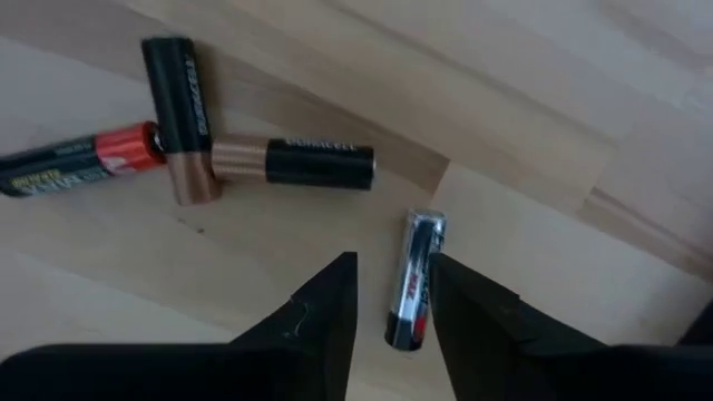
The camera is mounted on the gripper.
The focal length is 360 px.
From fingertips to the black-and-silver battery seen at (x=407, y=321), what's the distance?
0.026 m

